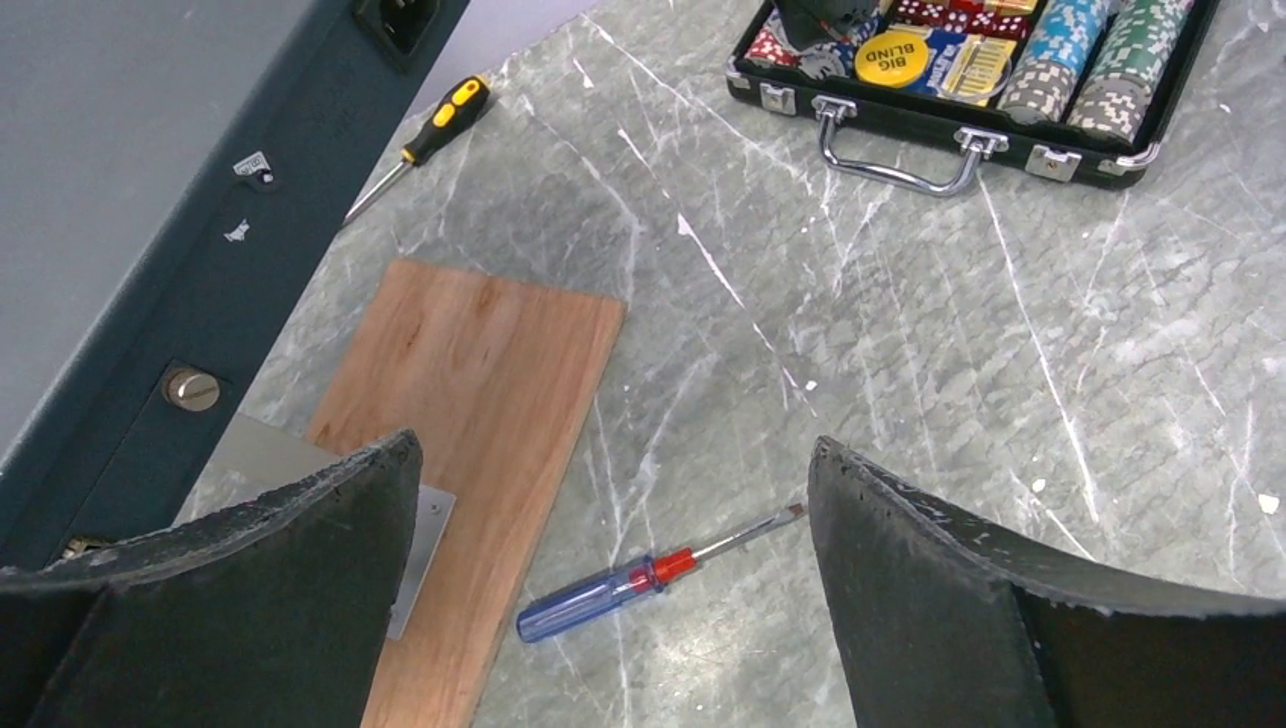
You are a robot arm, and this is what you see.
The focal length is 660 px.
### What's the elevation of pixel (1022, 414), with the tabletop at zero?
Relative to the tabletop, the height of pixel (1022, 414) is 0.0 inches.

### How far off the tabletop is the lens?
The camera is 16.5 inches above the tabletop.

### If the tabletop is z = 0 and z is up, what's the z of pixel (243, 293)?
Measured up from the tabletop, pixel (243, 293) is at 11.7 inches.

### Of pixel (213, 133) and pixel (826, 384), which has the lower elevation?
Of pixel (213, 133) and pixel (826, 384), pixel (826, 384) is lower.

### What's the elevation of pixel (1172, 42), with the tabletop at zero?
Pixel (1172, 42) is 1.6 inches above the tabletop.

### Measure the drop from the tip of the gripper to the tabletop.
To bring its tips level with the tabletop, the hand must descend 11.1 inches.

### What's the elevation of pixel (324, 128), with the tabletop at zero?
Pixel (324, 128) is 11.9 inches above the tabletop.

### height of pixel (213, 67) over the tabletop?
Pixel (213, 67) is 12.7 inches above the tabletop.

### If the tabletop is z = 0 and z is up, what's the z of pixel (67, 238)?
Relative to the tabletop, the height of pixel (67, 238) is 12.7 inches.

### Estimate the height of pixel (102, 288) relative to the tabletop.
Measured up from the tabletop, pixel (102, 288) is at 12.7 inches.

